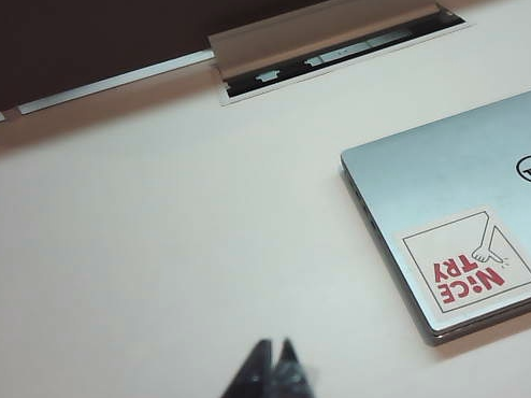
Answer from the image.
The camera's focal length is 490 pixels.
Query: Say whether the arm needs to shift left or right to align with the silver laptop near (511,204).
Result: Right.
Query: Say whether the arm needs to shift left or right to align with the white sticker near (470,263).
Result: Right.
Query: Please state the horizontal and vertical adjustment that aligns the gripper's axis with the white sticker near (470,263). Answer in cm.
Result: Right: 12.4 centimeters, down: 17.8 centimeters.
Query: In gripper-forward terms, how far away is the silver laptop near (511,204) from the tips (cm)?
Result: 29.2 centimeters.
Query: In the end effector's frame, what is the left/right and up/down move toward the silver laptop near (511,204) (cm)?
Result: Right: 17.0 centimeters, down: 15.9 centimeters.
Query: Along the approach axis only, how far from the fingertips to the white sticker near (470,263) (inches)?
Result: 9.4 inches.
